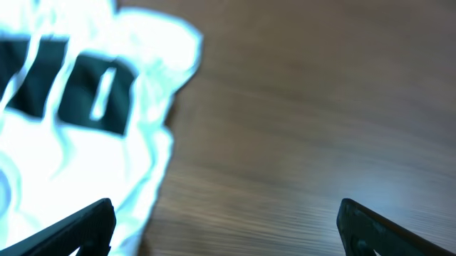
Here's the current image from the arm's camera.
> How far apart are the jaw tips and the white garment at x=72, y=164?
roughly 13.2 cm
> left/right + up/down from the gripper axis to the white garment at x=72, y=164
left: 11.2 cm, then down: 2.4 cm
